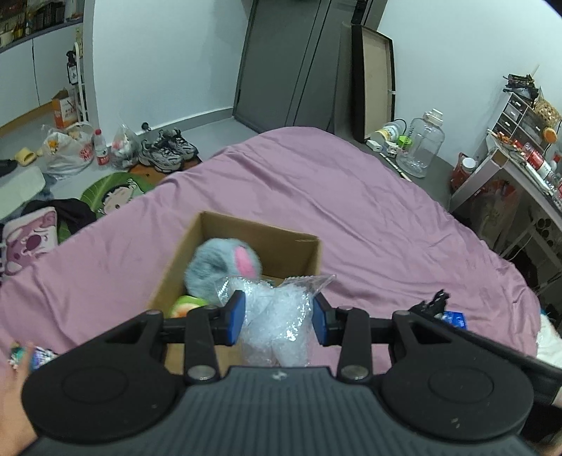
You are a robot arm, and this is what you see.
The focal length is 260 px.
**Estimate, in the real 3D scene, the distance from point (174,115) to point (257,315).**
146.3cm

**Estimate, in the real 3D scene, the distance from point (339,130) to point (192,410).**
83.1cm

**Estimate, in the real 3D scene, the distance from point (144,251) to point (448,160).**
111.3cm

